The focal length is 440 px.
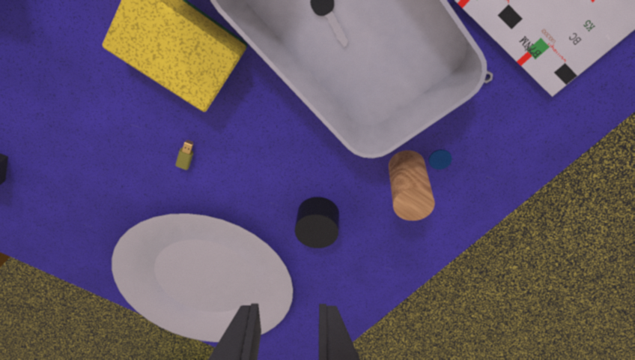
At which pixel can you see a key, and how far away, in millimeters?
(328, 13), 372 millimeters

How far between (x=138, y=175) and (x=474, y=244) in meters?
1.35

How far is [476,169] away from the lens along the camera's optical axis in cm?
45.5

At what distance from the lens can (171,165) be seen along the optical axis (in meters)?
0.48

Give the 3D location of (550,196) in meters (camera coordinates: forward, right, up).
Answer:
(1.445, 0.765, -0.053)

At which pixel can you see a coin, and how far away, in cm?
[439,159], 44.9 cm

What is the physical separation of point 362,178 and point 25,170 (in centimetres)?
37.9

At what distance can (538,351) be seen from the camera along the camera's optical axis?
74.29 inches

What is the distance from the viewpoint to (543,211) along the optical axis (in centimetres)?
148.0

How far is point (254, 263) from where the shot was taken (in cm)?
54.2

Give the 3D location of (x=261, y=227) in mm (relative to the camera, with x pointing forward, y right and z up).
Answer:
(519, -66, -56)

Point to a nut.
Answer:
[489, 77]

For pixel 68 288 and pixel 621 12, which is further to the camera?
pixel 68 288

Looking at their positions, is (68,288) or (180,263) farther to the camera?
(68,288)

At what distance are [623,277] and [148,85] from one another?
1.81 m

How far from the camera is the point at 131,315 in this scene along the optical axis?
6.373 feet

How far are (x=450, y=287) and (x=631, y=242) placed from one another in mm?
635

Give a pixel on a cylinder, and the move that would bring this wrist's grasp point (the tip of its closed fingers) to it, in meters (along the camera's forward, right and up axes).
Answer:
[410, 186], offset (0.261, 0.092, 0.036)

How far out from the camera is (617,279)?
1627 mm

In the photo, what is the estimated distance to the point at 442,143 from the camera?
44.1 cm

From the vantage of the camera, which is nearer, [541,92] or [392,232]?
[541,92]

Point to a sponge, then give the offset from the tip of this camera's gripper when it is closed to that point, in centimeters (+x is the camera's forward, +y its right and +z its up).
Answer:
(175, 46), offset (23.1, -10.9, 15.2)

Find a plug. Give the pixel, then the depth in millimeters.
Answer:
[185, 155], 458 millimeters
